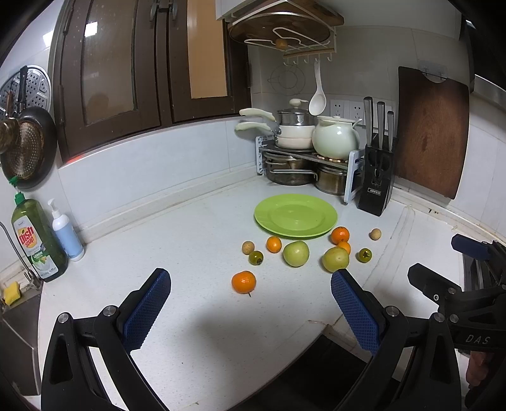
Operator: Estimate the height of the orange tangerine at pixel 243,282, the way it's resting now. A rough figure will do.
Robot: 3cm
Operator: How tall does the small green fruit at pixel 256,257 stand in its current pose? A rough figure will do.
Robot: 2cm
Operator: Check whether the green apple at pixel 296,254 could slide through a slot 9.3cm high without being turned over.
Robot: Yes
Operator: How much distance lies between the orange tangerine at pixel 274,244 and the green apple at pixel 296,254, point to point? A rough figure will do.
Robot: 6cm
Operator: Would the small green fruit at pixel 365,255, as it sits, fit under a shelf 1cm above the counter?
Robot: No
